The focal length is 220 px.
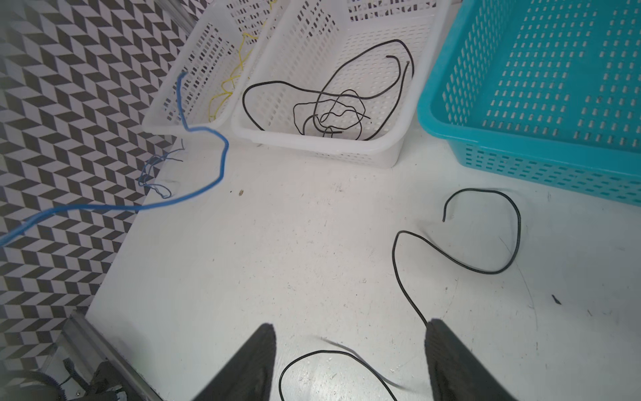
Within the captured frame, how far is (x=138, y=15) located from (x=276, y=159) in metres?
0.526

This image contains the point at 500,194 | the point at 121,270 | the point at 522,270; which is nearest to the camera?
the point at 522,270

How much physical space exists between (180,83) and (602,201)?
0.735 m

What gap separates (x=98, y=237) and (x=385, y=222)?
70.0 cm

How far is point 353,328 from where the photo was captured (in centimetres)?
27.1

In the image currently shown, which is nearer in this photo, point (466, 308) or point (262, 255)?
point (466, 308)

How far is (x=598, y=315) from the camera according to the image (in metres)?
0.189

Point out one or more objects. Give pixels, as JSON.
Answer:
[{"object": "loose black cable", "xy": [518, 226]}]

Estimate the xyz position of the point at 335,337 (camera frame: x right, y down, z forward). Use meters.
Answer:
(-0.005, 0.152, 0.277)

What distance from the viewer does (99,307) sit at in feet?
1.612

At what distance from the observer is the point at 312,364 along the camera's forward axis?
27.6 centimetres

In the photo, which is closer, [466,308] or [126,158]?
[466,308]

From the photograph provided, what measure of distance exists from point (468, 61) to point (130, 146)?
2.485 feet

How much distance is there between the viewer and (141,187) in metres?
0.609

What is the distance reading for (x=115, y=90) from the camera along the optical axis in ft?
1.761

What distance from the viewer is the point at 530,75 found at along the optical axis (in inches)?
11.35

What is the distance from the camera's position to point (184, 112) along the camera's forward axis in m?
0.525

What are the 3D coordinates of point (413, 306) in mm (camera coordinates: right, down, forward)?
(84, 104, 250)
